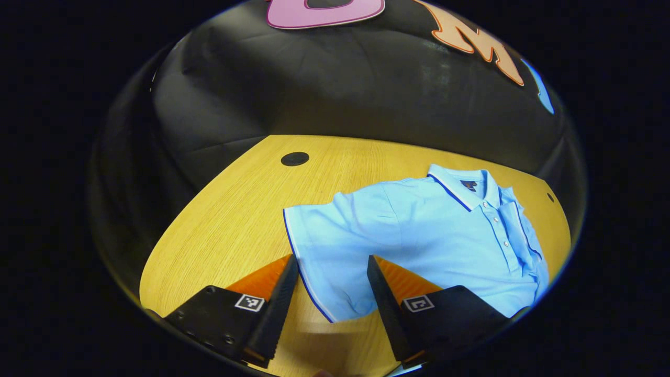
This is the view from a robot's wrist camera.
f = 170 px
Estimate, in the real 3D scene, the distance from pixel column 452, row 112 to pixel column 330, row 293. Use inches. about 17in
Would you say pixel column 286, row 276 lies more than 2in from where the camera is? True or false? true
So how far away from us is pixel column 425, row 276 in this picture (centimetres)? about 12cm
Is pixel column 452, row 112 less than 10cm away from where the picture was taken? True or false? false
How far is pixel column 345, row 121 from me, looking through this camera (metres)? about 0.34m
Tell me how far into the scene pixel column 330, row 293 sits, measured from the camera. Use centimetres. about 12cm
